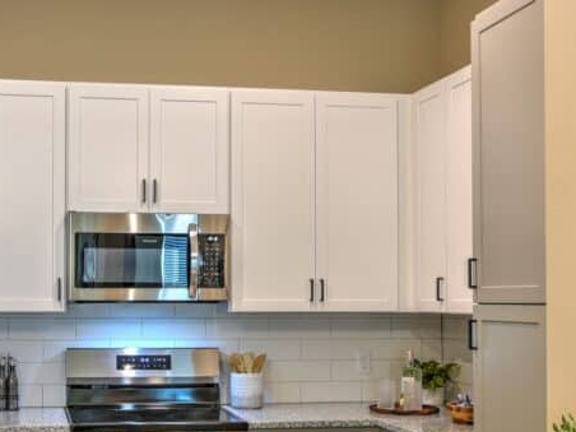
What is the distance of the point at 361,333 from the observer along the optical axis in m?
4.35

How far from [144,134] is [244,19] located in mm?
934

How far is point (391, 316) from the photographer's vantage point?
4.41 metres

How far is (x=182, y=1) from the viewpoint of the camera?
169 inches

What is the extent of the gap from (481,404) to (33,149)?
2029mm

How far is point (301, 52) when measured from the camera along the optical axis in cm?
447

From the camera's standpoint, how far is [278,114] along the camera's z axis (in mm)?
3989

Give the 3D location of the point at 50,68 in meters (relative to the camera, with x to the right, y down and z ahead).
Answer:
(-1.10, -0.69, 4.07)

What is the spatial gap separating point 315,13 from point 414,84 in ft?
2.01

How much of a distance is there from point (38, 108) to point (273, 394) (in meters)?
1.70

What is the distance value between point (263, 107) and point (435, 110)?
2.38ft

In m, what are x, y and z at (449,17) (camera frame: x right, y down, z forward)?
(0.77, -0.96, 4.59)

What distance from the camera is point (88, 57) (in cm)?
413

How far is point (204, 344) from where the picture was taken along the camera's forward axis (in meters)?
4.11

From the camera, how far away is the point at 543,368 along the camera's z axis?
246 centimetres

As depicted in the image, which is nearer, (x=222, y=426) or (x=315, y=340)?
(x=222, y=426)

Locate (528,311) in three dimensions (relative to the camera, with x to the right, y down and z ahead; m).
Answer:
(0.65, 0.27, 2.54)

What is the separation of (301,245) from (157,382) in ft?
2.95

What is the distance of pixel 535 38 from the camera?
2.58 m

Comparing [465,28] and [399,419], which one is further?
[465,28]
